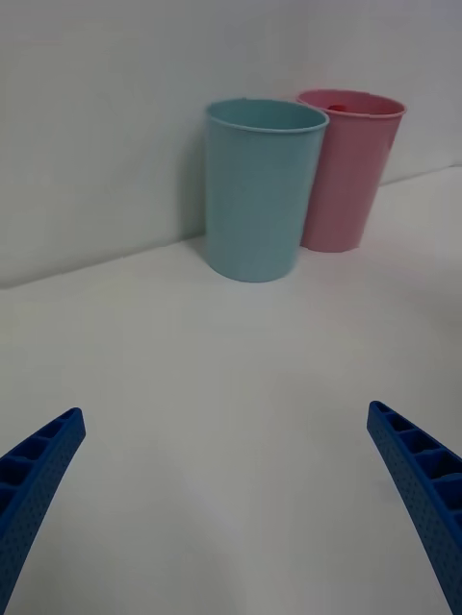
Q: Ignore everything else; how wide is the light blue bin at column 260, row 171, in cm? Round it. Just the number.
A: 14
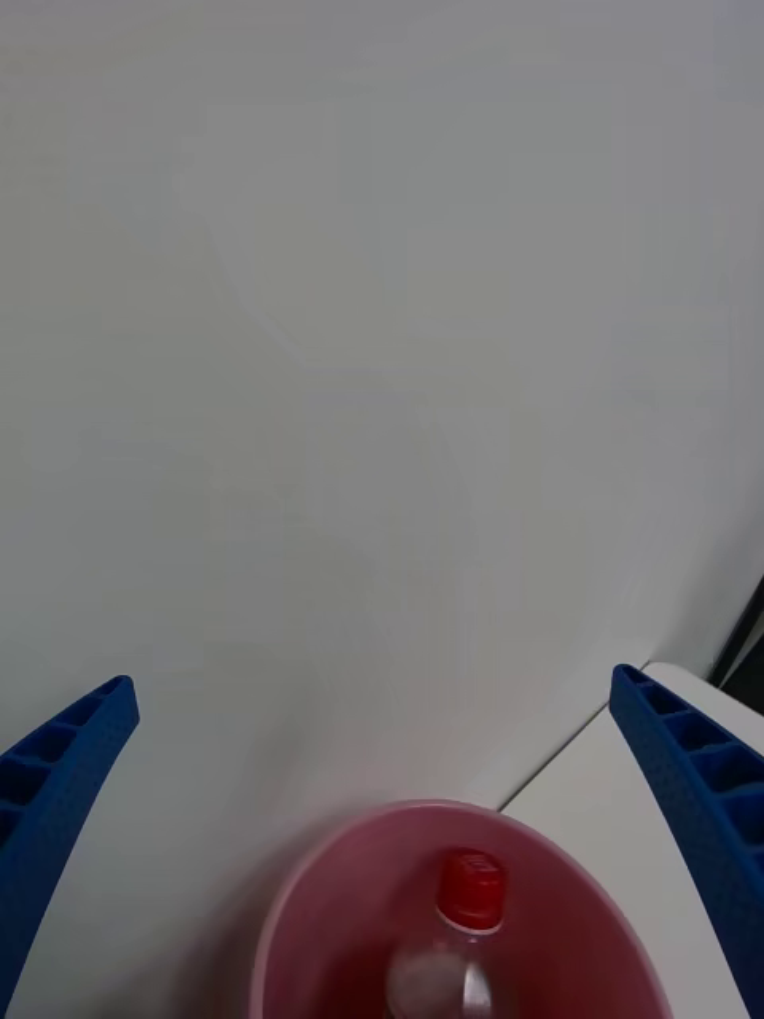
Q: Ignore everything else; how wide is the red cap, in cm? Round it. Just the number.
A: 3
